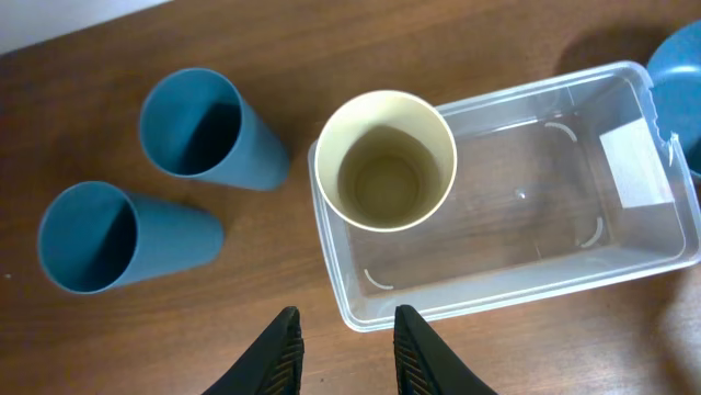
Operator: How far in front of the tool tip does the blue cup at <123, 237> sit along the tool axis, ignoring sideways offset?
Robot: 24.2 centimeters more.
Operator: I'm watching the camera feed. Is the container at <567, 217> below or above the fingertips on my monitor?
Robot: The container at <567, 217> appears above the fingertips in the image.
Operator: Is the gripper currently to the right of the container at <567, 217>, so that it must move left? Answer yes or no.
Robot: no
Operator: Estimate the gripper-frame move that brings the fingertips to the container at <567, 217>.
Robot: You'd move 24.5 centimeters to the right, 12.4 centimeters down and 27.9 centimeters forward.
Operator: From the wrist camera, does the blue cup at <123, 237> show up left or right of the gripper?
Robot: The answer is left.
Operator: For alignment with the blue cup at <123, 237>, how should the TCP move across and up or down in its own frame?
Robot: The alignment correction needed for the blue cup at <123, 237> in the tool frame is 23.9 centimeters to the left and 12.7 centimeters down.
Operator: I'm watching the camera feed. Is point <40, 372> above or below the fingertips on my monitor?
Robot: In the image, point <40, 372> is below the fingertips.
